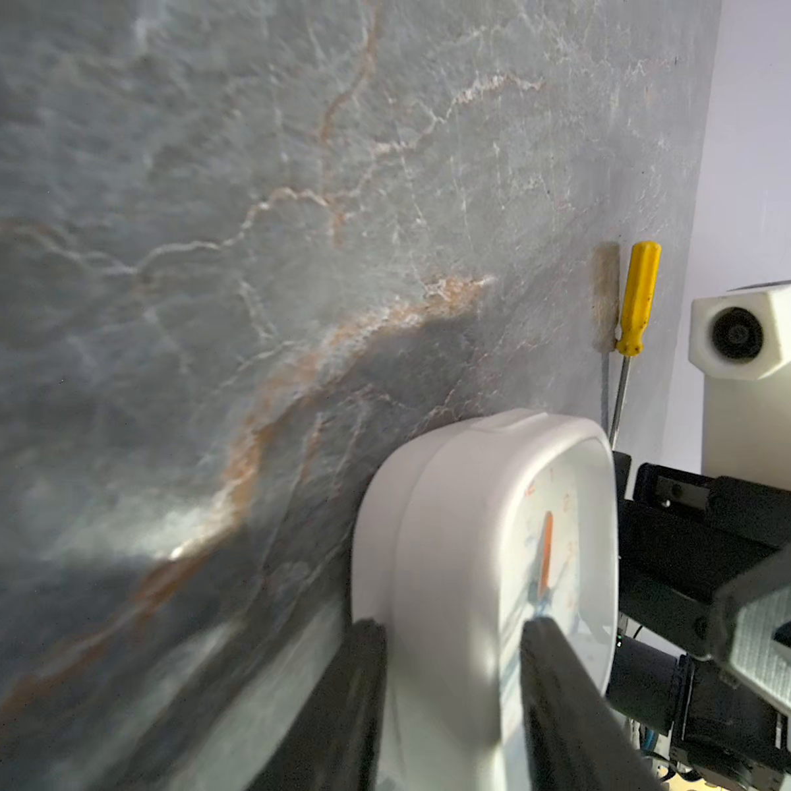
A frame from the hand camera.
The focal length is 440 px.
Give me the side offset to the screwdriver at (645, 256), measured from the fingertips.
About 12.1 centimeters to the right.
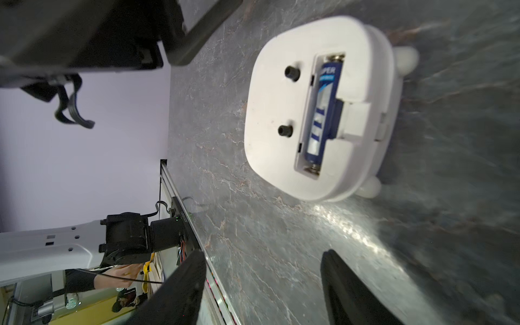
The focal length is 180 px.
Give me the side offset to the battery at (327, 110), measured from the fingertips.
About 3.2 centimeters to the right.
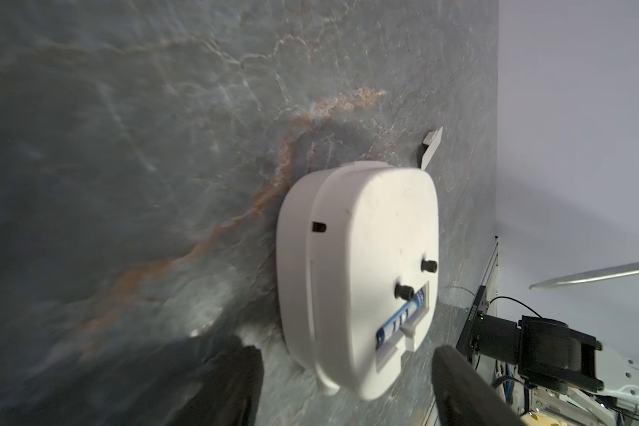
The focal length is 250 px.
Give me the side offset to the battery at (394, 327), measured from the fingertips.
About 2.2 centimeters to the right.
